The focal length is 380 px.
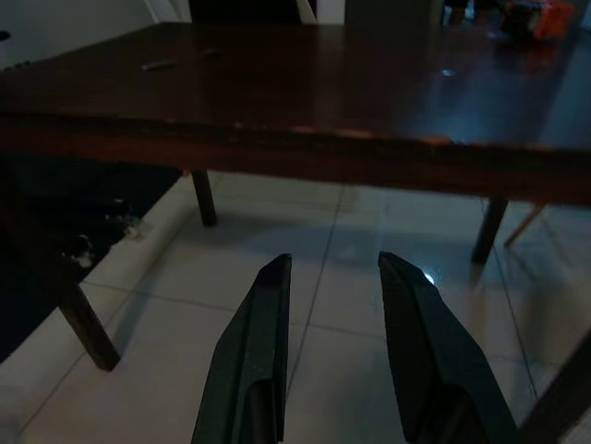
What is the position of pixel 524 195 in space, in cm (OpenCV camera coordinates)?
(22.0, -2.4, 36.0)

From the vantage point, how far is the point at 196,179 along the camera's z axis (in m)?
1.336

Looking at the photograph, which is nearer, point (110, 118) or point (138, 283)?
point (110, 118)

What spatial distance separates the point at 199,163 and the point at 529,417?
2.221ft

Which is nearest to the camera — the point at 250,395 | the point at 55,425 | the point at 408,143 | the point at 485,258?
the point at 250,395

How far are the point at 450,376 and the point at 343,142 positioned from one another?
0.334 m

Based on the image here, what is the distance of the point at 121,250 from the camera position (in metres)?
1.271

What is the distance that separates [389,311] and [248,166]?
1.175ft

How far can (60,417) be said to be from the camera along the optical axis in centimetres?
84.2

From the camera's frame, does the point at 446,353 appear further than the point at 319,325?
No

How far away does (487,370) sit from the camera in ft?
0.231

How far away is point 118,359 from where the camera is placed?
94.7 cm

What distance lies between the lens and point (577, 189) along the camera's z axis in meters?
0.343

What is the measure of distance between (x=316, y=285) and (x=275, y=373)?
3.461 feet

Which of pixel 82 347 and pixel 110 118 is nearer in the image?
pixel 110 118

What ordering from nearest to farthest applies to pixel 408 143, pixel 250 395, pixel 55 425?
1. pixel 250 395
2. pixel 408 143
3. pixel 55 425

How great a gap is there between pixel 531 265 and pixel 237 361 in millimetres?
1278

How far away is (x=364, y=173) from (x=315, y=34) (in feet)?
1.859

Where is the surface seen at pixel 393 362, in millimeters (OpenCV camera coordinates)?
(24, 34, 90)

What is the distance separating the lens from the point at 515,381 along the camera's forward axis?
856mm

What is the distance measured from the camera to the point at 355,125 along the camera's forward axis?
0.397 metres

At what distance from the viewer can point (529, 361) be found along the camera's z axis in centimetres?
89.2

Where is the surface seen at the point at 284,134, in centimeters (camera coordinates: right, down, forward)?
(-0.9, -8.9, 39.5)
